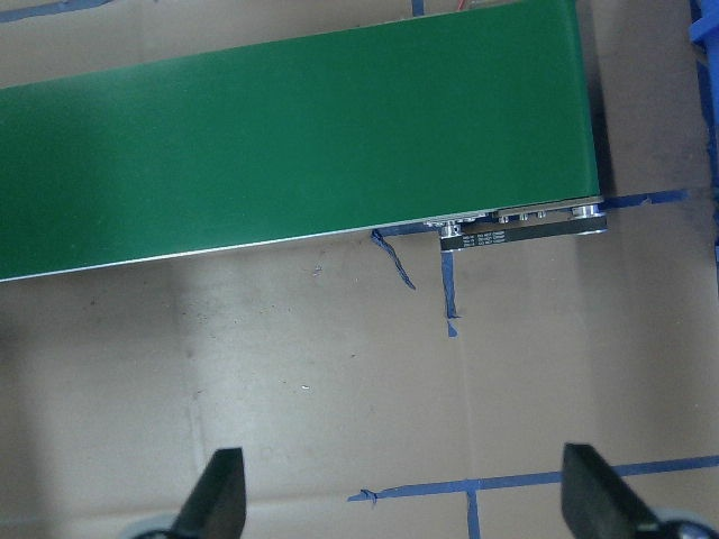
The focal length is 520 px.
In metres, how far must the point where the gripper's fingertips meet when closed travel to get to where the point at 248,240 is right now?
0.276

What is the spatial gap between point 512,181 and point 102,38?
0.389m

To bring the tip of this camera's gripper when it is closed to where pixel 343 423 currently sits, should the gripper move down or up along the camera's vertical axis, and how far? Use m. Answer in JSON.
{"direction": "down", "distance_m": 0.084}

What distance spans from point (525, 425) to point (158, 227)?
0.358m

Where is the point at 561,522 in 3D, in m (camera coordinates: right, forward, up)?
(0.181, 0.473, -0.230)

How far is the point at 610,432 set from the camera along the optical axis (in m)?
0.468

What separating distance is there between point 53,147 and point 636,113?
48.7 centimetres

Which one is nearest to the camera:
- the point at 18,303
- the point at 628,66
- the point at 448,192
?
the point at 448,192

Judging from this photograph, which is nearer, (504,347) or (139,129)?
(139,129)

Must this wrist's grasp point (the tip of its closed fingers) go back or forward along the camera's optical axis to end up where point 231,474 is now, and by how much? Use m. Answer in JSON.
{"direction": "back", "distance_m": 0.027}

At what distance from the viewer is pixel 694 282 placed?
459mm

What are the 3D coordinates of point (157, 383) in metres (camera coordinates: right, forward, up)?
(-0.191, 0.488, -0.107)

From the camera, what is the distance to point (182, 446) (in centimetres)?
49.0

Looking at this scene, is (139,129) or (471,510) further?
(471,510)

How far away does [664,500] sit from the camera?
468mm

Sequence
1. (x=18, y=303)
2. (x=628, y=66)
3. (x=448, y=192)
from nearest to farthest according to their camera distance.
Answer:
1. (x=448, y=192)
2. (x=628, y=66)
3. (x=18, y=303)

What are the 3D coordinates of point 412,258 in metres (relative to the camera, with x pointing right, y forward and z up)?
(0.046, 0.470, 0.010)

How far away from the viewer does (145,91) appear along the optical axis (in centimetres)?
40.6

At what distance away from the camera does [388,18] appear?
1.518 ft

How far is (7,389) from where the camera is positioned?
1.628 feet

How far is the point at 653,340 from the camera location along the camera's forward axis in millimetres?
463

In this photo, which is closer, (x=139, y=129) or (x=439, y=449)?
(x=139, y=129)

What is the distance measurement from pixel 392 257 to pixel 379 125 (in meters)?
0.124

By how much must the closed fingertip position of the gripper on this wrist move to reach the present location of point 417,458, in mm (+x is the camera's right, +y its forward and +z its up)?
(39, 318, -116)

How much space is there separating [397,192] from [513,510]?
310 millimetres

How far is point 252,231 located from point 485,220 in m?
0.181

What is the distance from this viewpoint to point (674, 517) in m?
0.452
